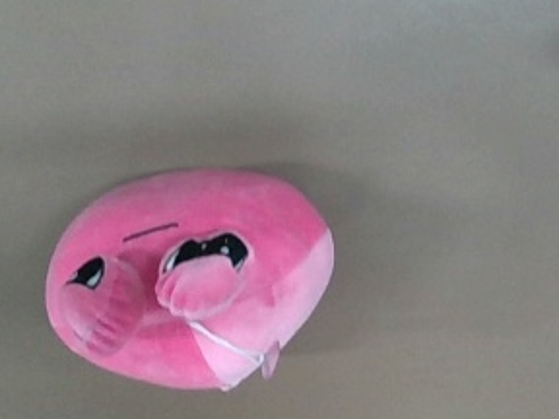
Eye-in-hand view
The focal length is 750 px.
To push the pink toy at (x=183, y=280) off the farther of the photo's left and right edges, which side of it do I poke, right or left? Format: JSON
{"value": "left"}

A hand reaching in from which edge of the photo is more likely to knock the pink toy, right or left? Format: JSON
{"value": "left"}

